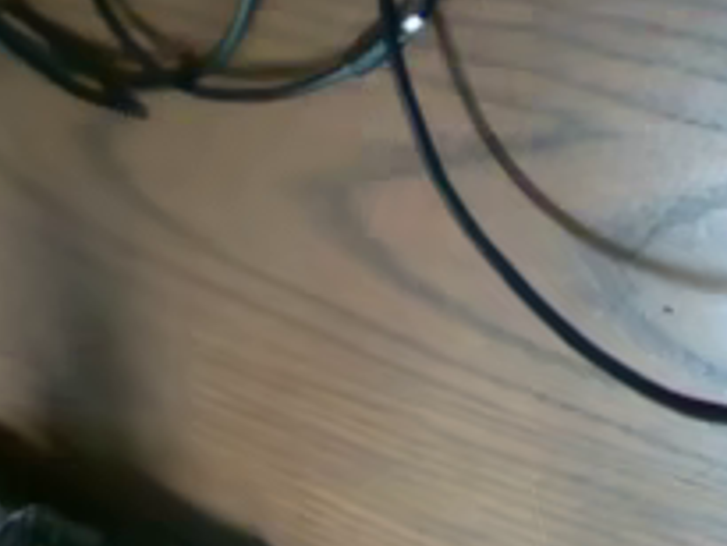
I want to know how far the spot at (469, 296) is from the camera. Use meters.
0.349 meters
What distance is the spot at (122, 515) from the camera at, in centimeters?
51.8 centimeters
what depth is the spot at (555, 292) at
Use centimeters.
32.8 centimeters
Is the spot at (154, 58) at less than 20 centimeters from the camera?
No
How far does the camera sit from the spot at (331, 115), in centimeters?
35.6 centimeters
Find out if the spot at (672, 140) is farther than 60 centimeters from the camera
No
